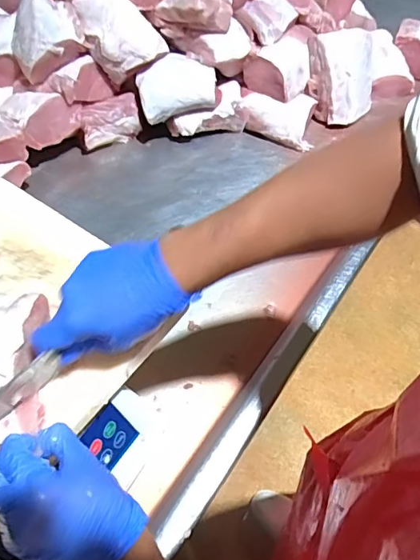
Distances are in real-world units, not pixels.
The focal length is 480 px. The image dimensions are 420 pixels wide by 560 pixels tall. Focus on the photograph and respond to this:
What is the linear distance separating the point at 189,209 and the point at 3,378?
489mm

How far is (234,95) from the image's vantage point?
90.7cm

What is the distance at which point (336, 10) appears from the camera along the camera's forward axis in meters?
1.00

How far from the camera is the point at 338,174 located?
36.5 centimetres

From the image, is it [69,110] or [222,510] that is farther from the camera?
[222,510]

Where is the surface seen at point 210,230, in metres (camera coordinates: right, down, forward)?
(0.000, -0.039, 0.372)

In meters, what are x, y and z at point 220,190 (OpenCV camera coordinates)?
(0.019, -0.159, 0.839)

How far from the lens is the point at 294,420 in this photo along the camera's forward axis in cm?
146.4

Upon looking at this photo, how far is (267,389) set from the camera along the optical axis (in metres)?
0.61

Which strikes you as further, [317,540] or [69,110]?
[69,110]

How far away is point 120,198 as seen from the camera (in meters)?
0.84

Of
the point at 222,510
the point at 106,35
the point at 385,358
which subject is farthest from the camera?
the point at 385,358

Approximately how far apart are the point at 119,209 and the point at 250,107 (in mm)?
317

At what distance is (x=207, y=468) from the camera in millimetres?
560

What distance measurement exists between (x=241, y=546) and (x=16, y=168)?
1.11m

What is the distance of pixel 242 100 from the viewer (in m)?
0.90

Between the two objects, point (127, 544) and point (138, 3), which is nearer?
point (127, 544)

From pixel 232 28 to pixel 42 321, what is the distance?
0.72 meters

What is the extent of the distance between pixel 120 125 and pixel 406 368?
1.20 m

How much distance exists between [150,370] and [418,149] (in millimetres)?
432

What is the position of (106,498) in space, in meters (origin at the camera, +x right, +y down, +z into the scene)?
(-0.076, 0.161, 0.356)

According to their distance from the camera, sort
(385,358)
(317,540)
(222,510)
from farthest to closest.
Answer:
(385,358)
(222,510)
(317,540)

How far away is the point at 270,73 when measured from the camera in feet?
2.90
